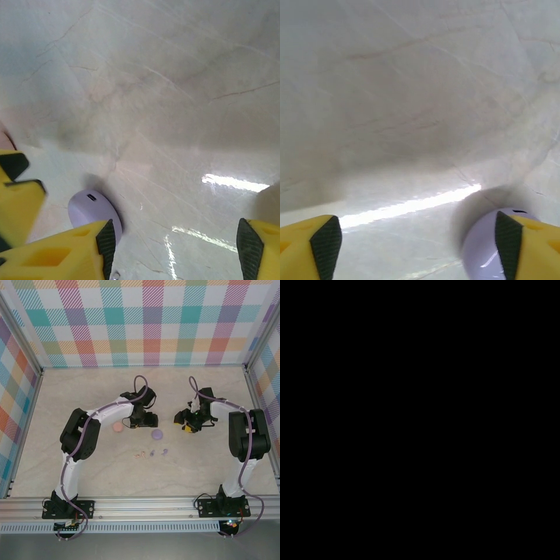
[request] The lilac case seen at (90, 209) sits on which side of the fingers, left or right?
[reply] left
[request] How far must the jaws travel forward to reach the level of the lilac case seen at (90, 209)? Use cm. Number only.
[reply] 5.6
